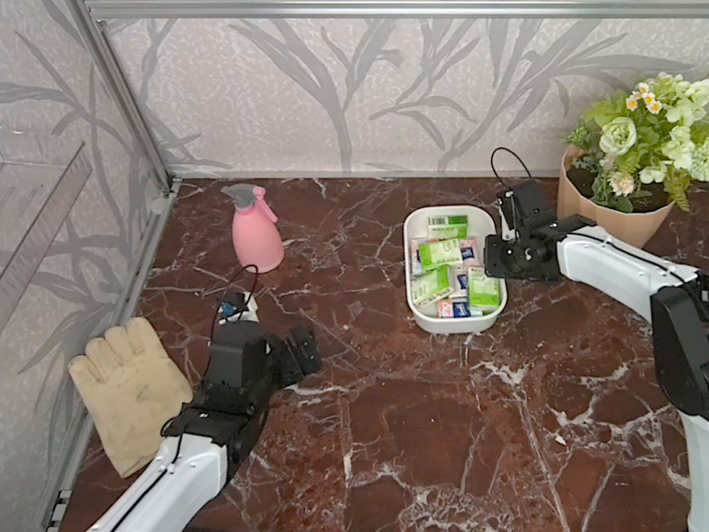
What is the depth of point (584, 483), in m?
0.842
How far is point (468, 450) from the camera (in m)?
0.875
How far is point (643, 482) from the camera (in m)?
0.844
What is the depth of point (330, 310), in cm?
102.1
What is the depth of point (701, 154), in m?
0.867
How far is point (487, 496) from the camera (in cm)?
82.9
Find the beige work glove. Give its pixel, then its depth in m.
(127, 382), 0.933 m
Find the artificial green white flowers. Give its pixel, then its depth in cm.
(635, 139), 89.8 cm
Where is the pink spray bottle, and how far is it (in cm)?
(255, 231), 100.7 cm
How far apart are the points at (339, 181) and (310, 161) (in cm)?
7.8
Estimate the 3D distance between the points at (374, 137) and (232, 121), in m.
0.282
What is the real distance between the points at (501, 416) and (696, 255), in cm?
50.1
